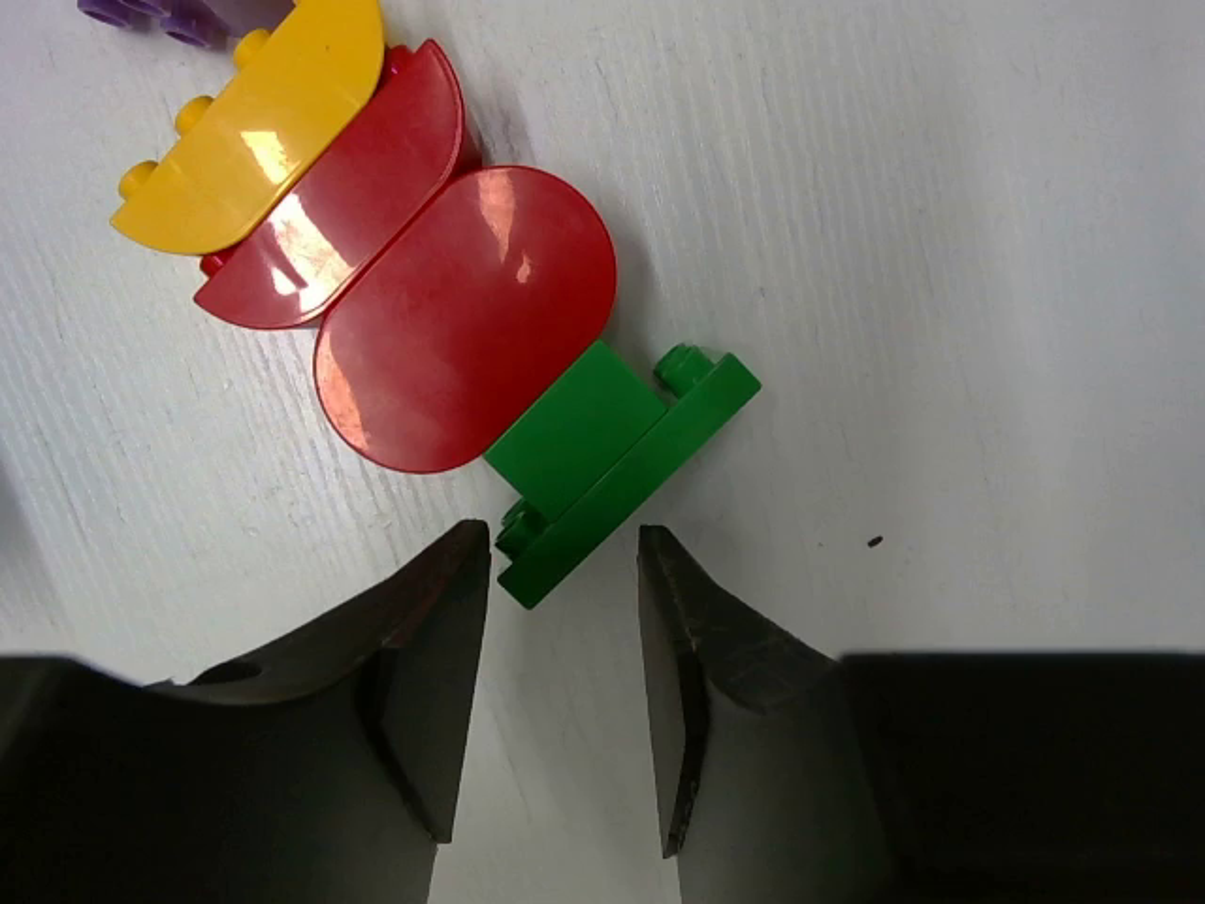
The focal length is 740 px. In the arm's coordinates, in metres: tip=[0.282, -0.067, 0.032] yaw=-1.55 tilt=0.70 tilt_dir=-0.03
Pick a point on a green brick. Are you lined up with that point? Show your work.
Green brick: pixel (610, 452)
Going straight down, the gripper lands at: (561, 542)
Gap right in the picture: about 0.009 m
Gap up in the picture: about 0.019 m
Picture right, in the arm's axes = (cos(yaw), sin(yaw)) = (cos(-1.55), sin(-1.55)) = (0.021, -1.000)
Picture up, in the arm's axes = (-sin(yaw), cos(yaw)) = (1.000, 0.021)
Move = gap right * picture right + gap up * picture up = 0.009 * (0.021, -1.000) + 0.019 * (1.000, 0.021) = (0.019, -0.009) m
New position = tip + move = (0.282, -0.067) + (0.019, -0.009) = (0.301, -0.076) m
Distance to move = sqrt(0.019^2 + (-0.009)^2) = 0.021 m
Lined up (within 0.02 m)? 0.021 >= 0.02, so no
